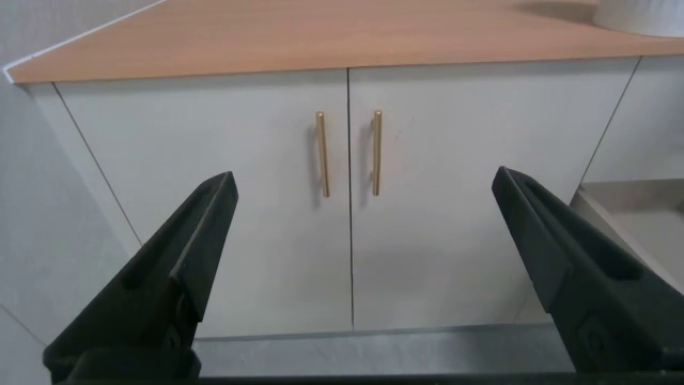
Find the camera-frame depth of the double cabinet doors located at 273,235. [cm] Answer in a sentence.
The depth of the double cabinet doors located at 273,235 is 65.3 cm.
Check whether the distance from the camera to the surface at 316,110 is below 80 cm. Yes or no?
yes
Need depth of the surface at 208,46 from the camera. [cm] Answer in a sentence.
The distance from the camera to the surface at 208,46 is 49.7 cm.
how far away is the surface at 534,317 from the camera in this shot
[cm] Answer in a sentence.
The scene depth at the surface at 534,317 is 86.9 cm.
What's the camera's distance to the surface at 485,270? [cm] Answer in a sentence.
The scene depth at the surface at 485,270 is 75.0 cm.
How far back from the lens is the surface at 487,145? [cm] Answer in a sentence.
Judging by eye, the surface at 487,145 is 54.8 cm from the camera.
